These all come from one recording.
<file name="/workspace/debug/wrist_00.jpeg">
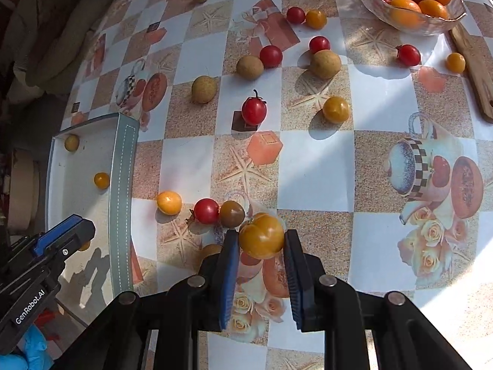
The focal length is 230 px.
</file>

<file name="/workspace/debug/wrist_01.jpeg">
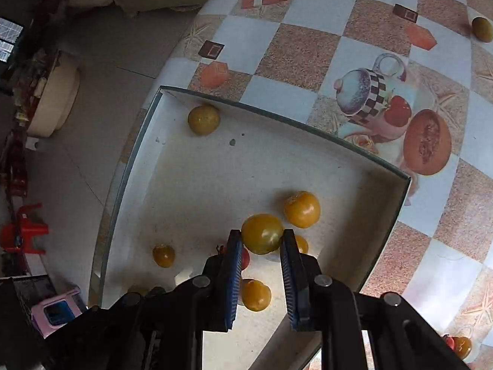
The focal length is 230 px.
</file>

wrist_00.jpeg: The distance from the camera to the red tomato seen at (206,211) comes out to 7.4 inches.
